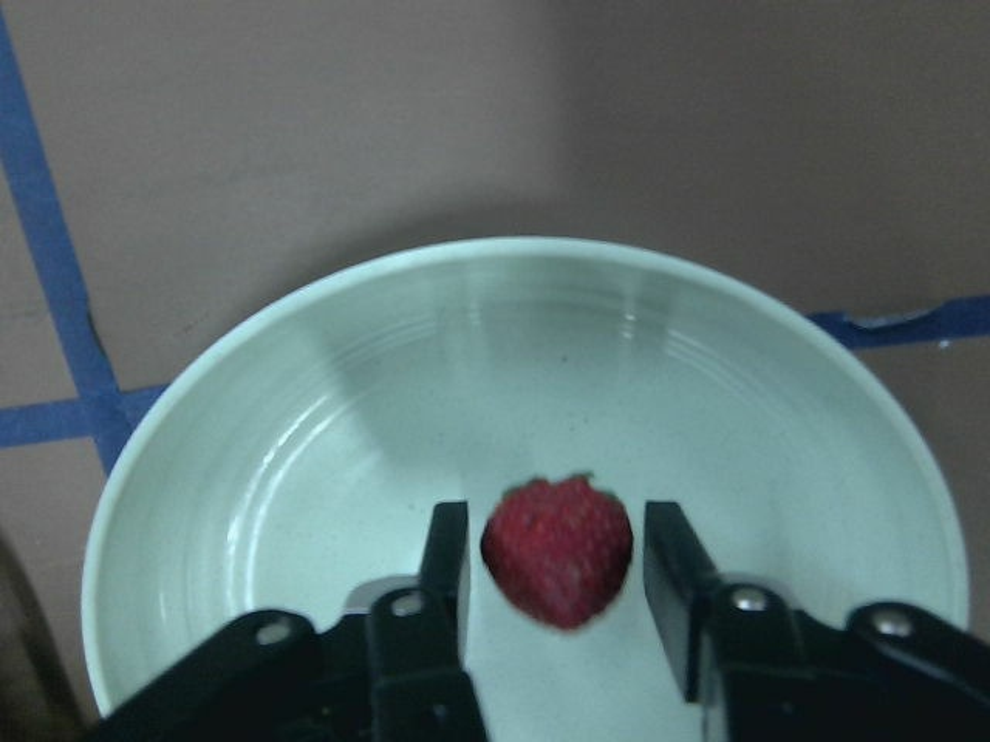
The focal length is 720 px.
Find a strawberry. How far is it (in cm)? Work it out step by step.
Location: (557, 549)
Edge pixels: (500, 502), (618, 592)
Apparent size = √((618 − 500)² + (592 − 502)²) = 148 px
Real size ≈ 3.0 cm
Distance from the camera = focal length × real size ÷ apparent size = 720 × 3.0 ÷ 148 = 14.6 cm
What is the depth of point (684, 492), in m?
0.17
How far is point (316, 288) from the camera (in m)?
0.14
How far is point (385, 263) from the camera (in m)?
0.14
